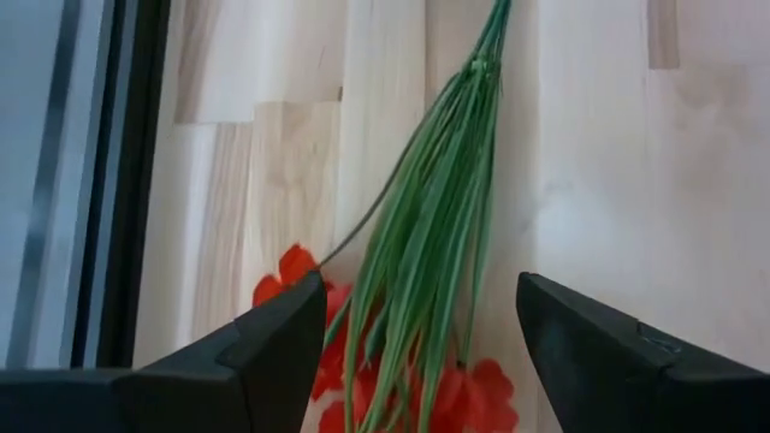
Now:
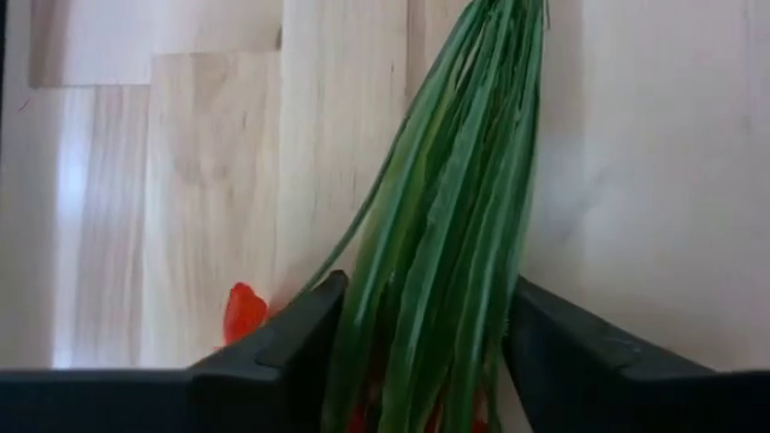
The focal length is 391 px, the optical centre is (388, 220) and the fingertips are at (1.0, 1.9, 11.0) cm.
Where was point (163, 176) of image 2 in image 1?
[259, 184]
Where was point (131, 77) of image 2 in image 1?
[241, 118]
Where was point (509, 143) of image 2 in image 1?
[475, 167]
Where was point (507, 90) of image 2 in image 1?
[473, 134]
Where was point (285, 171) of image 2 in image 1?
[342, 181]
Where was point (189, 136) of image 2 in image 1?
[278, 158]
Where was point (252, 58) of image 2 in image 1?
[321, 106]
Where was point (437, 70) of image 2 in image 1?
[429, 118]
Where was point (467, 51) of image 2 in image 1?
[449, 107]
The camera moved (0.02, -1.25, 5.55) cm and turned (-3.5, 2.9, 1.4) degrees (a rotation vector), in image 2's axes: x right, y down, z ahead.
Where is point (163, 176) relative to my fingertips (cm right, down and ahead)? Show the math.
In image 1: (259, 184)
Lens distortion: small
Without the rotation = (259, 184) rotated by (3.5, -2.9, -1.4) degrees = (234, 162)
Shift in x = 234 - 163 = 71 px
Pixels from centre = 234 - 388 = -154 px
Depth = (focal length * move right - pixels from centre * move ahead) / shift = (391 * 0.02 - (-154) * 5.55) / 71 = (7.82 - (-854.7)) / 71 = 862.52 / 71 = 12.1 cm
Right of the camera = (x - centre x) * depth / focal length = (163 - 388) * 12.1 / 391 = -7.0 cm
Down from the camera = (y - centre y) * depth / focal length = (176 - 220) * 12.1 / 391 = -1.4 cm
Offset = (right, down, depth) - fingertips = (-7.0, -1.4, 12.1) - (1.0, 1.9, 11.0) = (-8.0, -3.3, 1.1) cm
If I closed now, would that point be between the fingertips? no
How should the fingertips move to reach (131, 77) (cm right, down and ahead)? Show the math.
In image 1: (241, 118)
Lens distortion: small
Without the rotation = (241, 118) rotated by (3.5, -2.9, -1.4) degrees = (212, 94)
Shift in x = 212 - 131 = 81 px
Pixels from centre = 212 - 388 = -176 px
Depth = (focal length * move right - pixels from centre * move ahead) / shift = (391 * 0.02 - (-176) * 5.55) / 81 = (7.82 - (-976.8)) / 81 = 984.62 / 81 = 12.2 cm
Right of the camera = (x - centre x) * depth / focal length = (131 - 388) * 12.2 / 391 = -8.0 cm
Down from the camera = (y - centre y) * depth / focal length = (77 - 220) * 12.2 / 391 = -4.5 cm
Offset = (right, down, depth) - fingertips = (-8.0, -4.5, 12.2) - (1.0, 1.9, 11.0) = (-9.0, -6.4, 1.2) cm
If I closed now, would that point be between the fingertips? no
